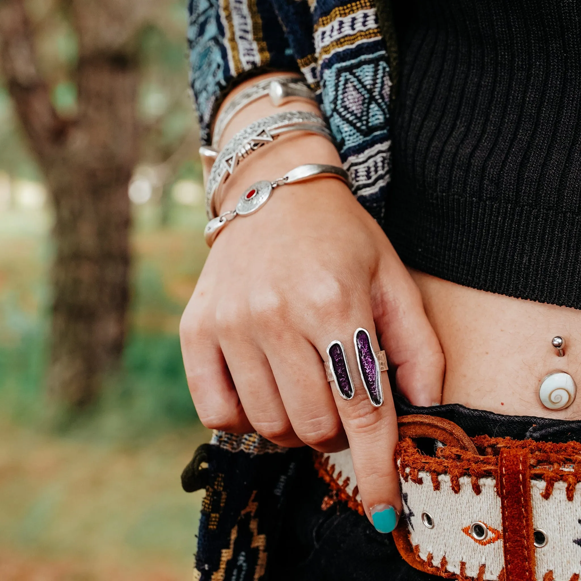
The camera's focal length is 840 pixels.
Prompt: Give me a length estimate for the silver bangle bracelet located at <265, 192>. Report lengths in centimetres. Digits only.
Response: 6

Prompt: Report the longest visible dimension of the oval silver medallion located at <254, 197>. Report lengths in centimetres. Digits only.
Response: 2

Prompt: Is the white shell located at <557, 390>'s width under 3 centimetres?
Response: yes

